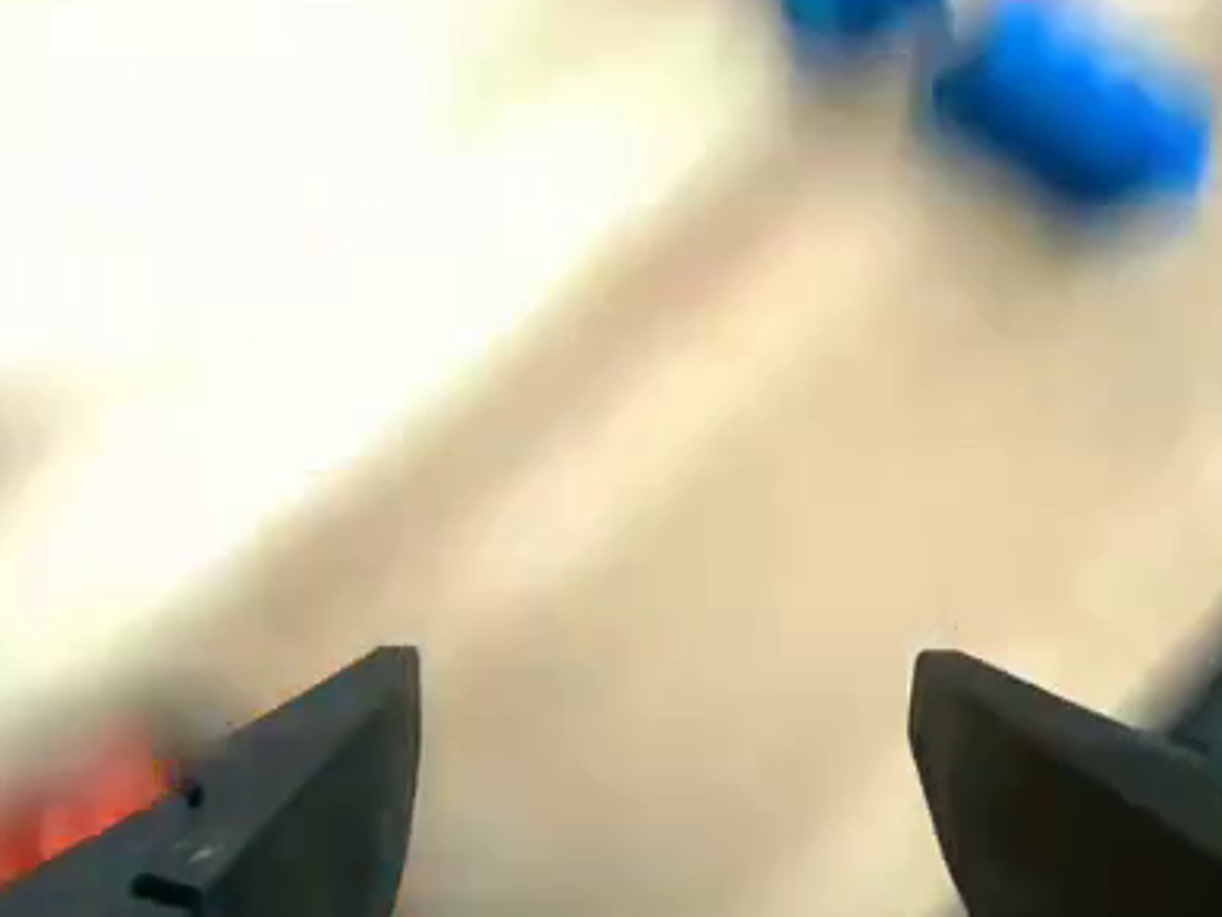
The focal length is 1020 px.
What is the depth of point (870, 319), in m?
0.25
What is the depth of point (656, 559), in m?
0.24
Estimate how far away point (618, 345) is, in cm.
23.5
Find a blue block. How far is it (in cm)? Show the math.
Position in the image: (1053, 92)
Edges: (971, 41), (1194, 184)
Size in pixels = sqrt((1194 - 971)^2 + (184 - 41)^2) = 265 px
Real size: about 6.3 cm
Depth = focal length * real size / size in pixels = 1020 * 6.3 / 265 = 24.2 cm
